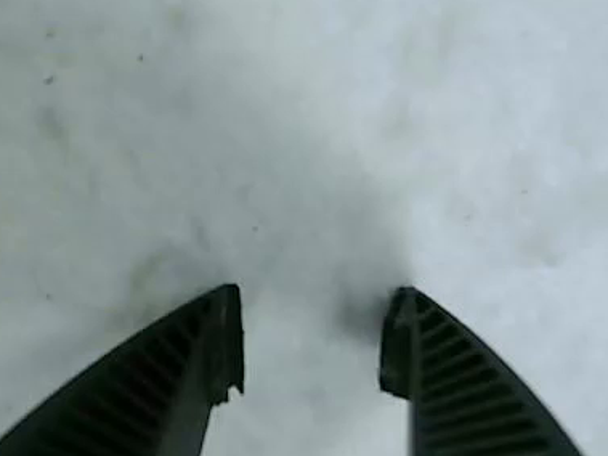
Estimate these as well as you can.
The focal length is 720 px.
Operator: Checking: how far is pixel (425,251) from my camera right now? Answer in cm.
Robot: 12.8 cm.
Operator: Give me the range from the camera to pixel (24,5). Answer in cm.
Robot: 10.8 cm.
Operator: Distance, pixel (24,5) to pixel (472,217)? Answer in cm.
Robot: 8.1 cm.
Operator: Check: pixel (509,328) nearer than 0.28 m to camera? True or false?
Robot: True.
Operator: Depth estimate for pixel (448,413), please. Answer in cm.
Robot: 9.8 cm.
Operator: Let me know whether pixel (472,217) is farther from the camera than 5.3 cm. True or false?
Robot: True.
